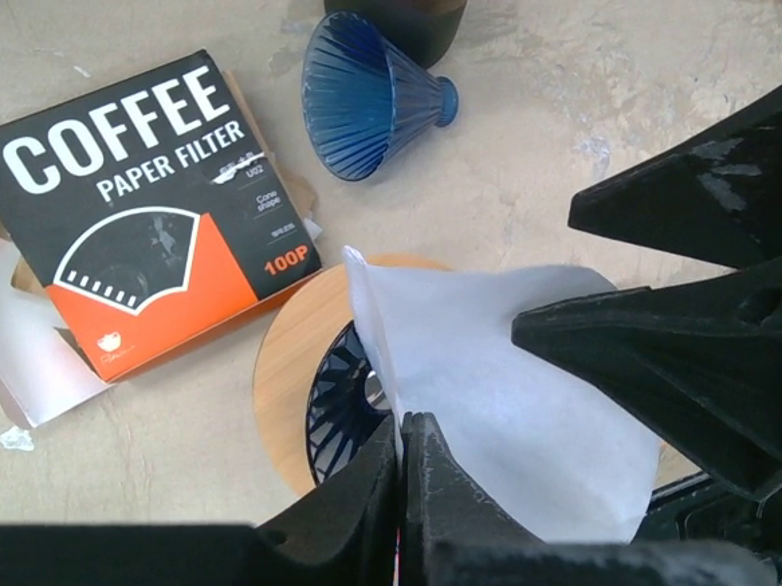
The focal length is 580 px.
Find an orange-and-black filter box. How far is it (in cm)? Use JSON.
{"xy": [134, 193], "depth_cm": 29.8}
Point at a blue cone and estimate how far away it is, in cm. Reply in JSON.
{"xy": [376, 101], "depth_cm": 37.9}
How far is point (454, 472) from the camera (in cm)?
10.2
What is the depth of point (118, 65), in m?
0.338
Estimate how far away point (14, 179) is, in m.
0.281
